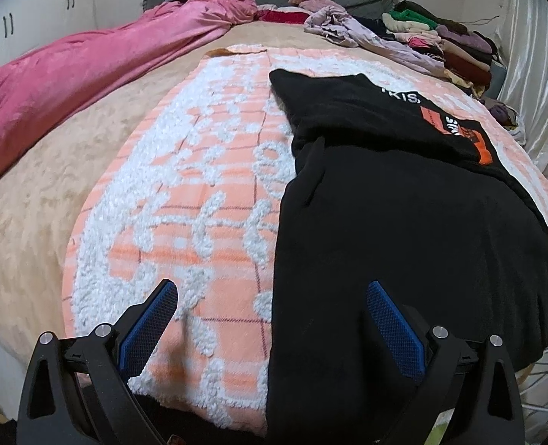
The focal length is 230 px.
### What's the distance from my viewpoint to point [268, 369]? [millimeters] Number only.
109

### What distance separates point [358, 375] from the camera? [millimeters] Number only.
100

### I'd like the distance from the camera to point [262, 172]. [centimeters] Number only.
18.7

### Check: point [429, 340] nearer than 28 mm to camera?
No

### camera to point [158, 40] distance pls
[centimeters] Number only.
40.8

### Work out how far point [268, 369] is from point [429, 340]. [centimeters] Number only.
8.4

